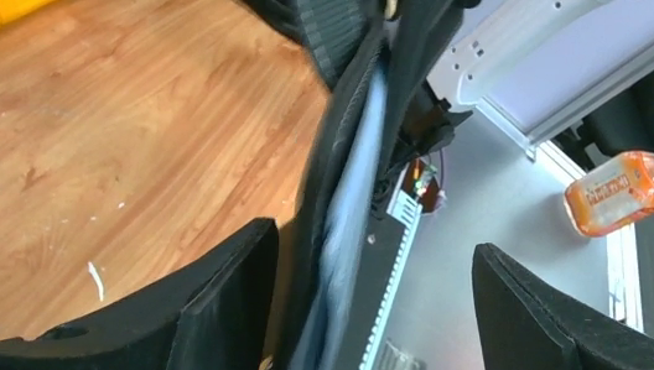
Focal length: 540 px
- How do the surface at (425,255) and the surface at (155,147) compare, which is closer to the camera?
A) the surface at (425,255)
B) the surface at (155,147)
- B) the surface at (155,147)
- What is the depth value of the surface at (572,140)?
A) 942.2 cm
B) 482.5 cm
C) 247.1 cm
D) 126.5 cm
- C) 247.1 cm
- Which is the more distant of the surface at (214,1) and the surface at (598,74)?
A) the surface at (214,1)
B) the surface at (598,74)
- B) the surface at (598,74)
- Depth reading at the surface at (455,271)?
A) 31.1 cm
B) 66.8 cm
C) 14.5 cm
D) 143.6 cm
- B) 66.8 cm
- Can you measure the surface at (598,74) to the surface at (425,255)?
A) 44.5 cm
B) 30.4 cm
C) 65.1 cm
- A) 44.5 cm
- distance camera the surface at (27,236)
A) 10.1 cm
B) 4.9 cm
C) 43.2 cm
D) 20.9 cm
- C) 43.2 cm
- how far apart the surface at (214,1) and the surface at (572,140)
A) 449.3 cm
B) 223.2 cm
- B) 223.2 cm
